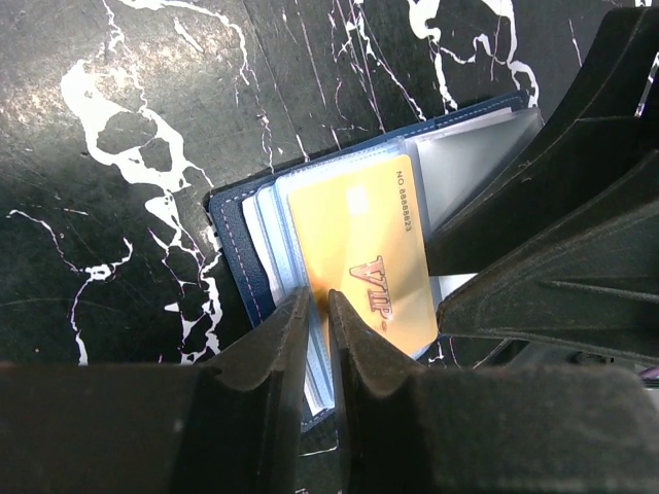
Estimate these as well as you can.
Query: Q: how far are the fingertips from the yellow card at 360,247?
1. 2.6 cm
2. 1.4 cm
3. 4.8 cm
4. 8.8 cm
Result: 1
